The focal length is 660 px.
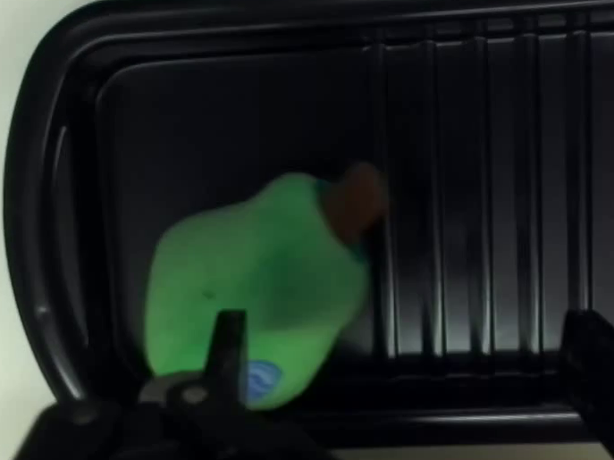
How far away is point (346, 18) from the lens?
0.209 metres

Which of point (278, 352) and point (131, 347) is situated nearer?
point (278, 352)

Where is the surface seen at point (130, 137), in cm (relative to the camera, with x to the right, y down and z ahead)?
(-6.5, -3.4, 24.2)

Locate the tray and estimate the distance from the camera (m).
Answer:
(256, 113), 0.239 m

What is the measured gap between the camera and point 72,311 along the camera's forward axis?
234 mm

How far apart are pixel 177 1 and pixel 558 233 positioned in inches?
6.08

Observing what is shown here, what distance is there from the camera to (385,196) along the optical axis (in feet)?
0.788

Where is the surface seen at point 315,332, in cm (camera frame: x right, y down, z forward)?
(0.2, 3.3, 20.8)

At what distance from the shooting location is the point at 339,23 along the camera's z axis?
8.28 inches

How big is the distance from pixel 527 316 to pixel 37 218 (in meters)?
0.179

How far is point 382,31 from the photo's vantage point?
0.221 meters

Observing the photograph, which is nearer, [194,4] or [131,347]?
[194,4]

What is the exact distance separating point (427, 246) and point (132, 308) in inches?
4.49

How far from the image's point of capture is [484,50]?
234mm

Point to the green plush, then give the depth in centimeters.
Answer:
[256, 277], 20.2 centimeters

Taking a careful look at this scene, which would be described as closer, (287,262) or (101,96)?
(287,262)

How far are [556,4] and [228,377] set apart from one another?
15.6 centimetres

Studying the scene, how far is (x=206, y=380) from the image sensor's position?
4.78 inches

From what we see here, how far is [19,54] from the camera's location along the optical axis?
244mm
